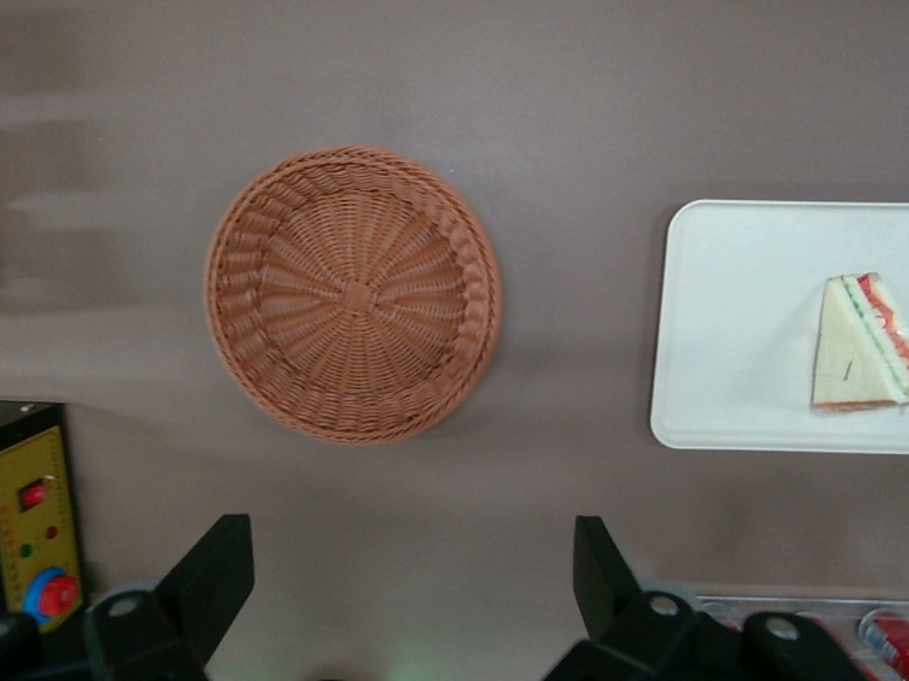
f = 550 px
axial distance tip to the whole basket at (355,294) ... 42.8 cm
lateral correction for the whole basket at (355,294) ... left
